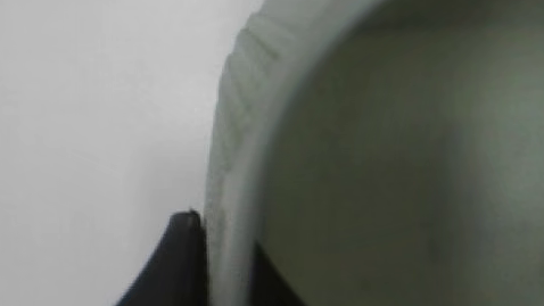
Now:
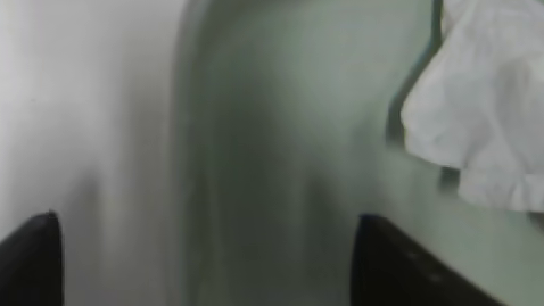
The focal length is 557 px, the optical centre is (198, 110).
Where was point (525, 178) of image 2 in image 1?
out of view
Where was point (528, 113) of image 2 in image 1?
out of view
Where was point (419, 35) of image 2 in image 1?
out of view
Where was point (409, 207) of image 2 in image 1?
out of view
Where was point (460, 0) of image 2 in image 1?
out of view
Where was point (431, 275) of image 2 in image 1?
on the gripper
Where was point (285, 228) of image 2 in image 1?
out of view
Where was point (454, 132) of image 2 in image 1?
out of view
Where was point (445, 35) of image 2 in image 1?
out of view
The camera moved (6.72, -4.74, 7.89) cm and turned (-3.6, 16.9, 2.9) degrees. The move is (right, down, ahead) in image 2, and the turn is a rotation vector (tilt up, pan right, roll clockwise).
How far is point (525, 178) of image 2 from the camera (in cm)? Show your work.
Same point in image 1: out of view, so can't triangulate
Depth ≈ 14.9 cm
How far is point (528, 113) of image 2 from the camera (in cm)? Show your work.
Same point in image 1: out of view, so can't triangulate
Depth ≈ 14.4 cm
